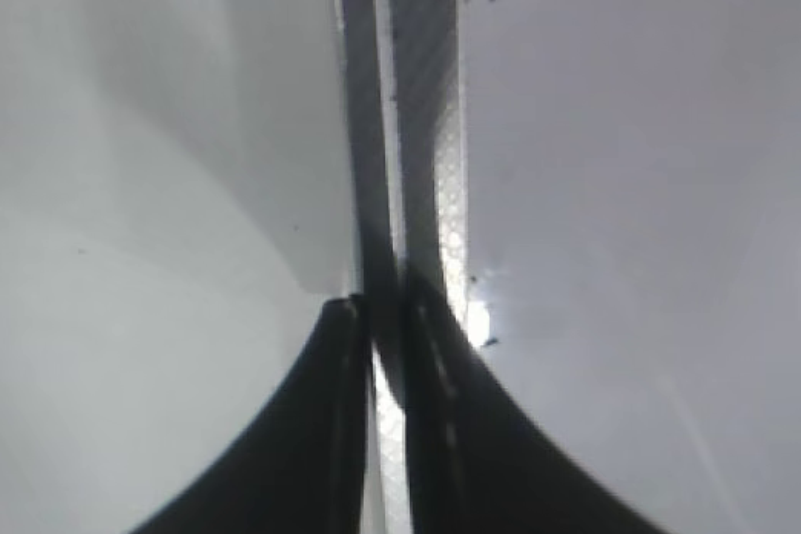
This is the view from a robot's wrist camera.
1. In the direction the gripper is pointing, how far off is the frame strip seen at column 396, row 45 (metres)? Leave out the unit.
0.014
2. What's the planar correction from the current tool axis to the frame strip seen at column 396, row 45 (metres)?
right 0.001, up 0.051
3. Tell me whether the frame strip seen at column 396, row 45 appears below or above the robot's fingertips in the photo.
above
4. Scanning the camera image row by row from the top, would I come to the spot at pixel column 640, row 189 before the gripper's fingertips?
yes
